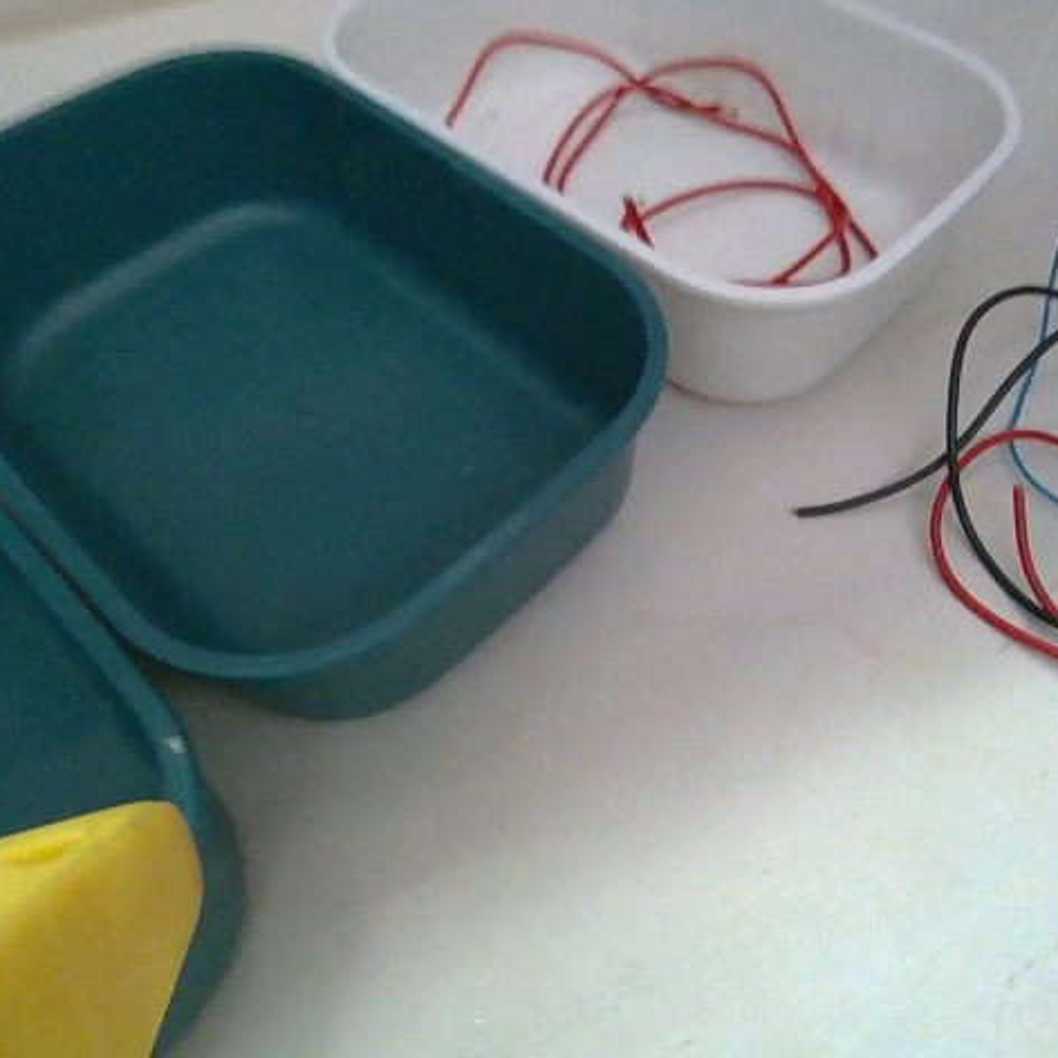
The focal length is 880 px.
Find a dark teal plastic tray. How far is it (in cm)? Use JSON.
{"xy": [308, 391], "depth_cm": 31.3}
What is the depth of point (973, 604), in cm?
26.7
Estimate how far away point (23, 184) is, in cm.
30.2
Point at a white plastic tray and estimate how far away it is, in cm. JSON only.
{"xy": [904, 117], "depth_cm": 34.4}
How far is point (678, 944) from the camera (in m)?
0.22
